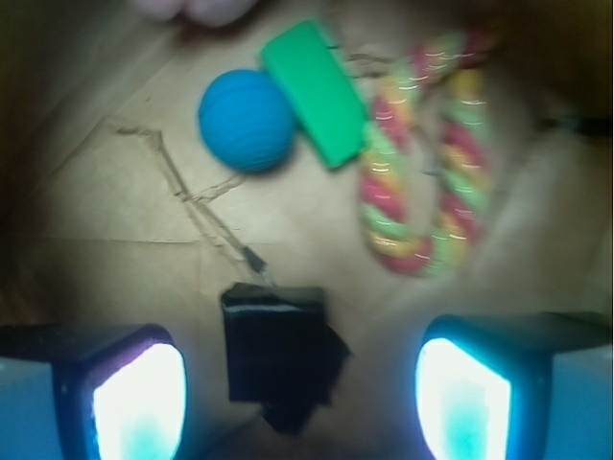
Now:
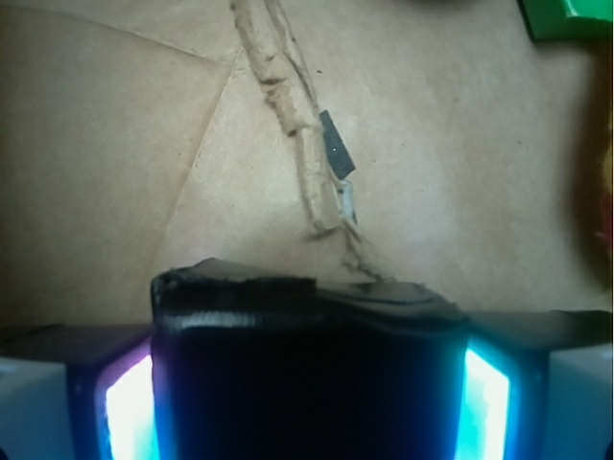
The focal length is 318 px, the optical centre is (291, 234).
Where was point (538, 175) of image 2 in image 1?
[353, 230]
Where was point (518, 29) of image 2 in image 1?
[319, 167]
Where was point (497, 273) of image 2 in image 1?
[351, 279]
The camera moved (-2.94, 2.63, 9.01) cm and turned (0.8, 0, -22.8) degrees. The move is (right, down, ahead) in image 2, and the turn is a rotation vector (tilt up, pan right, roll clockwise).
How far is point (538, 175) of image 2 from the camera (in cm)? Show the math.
Match in image 1: (353, 230)
Lens distortion: too large to triangulate
Estimated depth ≈ 7.1 cm
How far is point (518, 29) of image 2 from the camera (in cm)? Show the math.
Match in image 1: (319, 167)
Lens distortion: too large to triangulate
Estimated depth ≈ 6.9 cm
